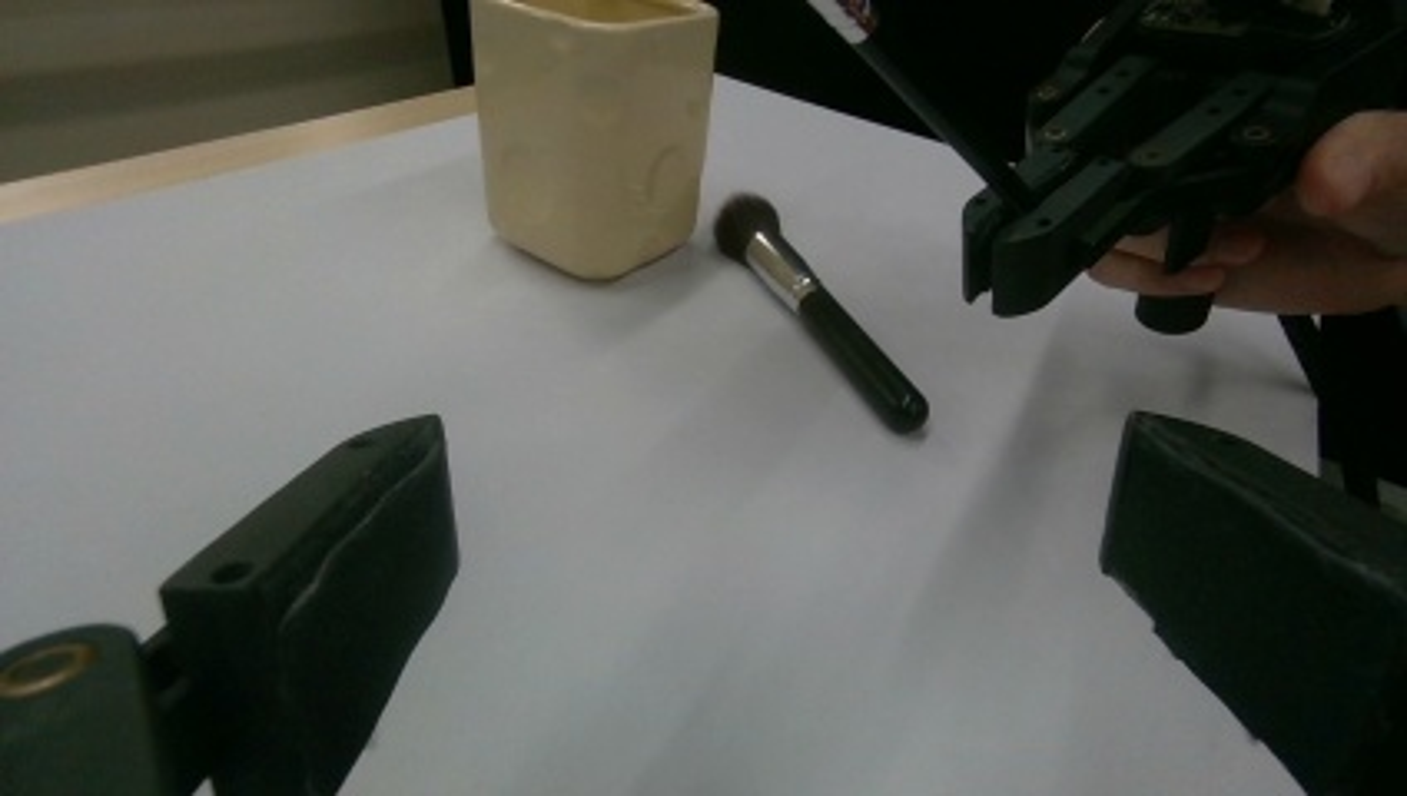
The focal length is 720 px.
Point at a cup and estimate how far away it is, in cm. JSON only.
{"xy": [592, 67], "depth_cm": 26.1}
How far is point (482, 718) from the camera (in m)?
0.168
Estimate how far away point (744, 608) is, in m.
0.200
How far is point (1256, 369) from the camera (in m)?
0.331
